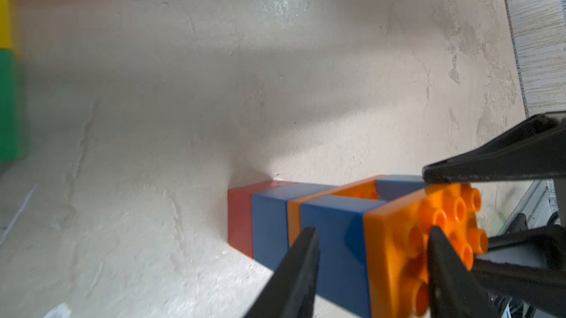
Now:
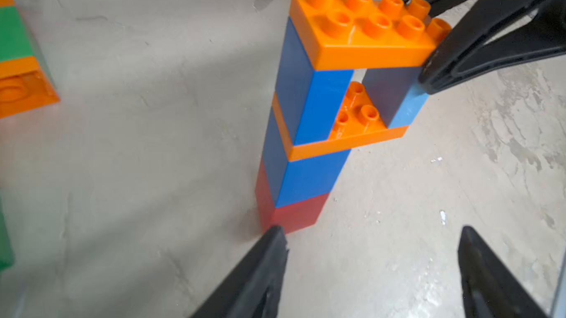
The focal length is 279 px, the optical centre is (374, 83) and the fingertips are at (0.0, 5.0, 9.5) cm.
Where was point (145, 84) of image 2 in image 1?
[197, 5]
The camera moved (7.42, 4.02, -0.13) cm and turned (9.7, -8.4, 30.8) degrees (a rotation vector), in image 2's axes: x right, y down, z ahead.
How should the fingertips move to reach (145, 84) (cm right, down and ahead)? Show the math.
Match in image 1: (197, 5)
Lens distortion: small
With the camera's turn undone = (197, 5) rotated by (-9.7, 8.4, -30.8) degrees = (248, 138)
Disparity in x = 248 - 145 = 103 px
Pixels from centre = 248 - 374 = -126 px
Depth = (focal length × move right - pixels from centre × move ahead) / disparity = (279 × 7.42 - (-126) × (-0.13)) / 103 = (2070.18 - 16.38) / 103 = 2053.8 / 103 = 19.9 cm
Right of the camera = (x - centre x) × depth / focal length = (145 - 374) × 19.9 / 279 = -16.3 cm
Down from the camera = (y - centre y) × depth / focal length = (84 - 83) × 19.9 / 279 = 0.1 cm
From the fingertips = (right, down, depth) - fingertips = (-16.3, 0.1, 19.9) - (0.0, 5.0, 9.5) = (-16.3, -4.9, 10.4) cm
Between the fingers? no
